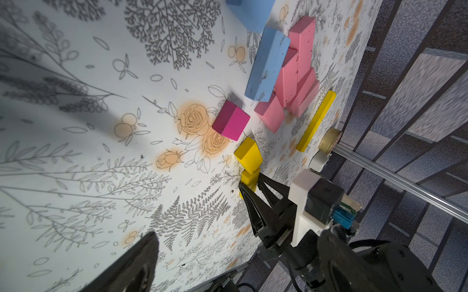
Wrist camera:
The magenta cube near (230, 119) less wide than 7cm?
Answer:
Yes
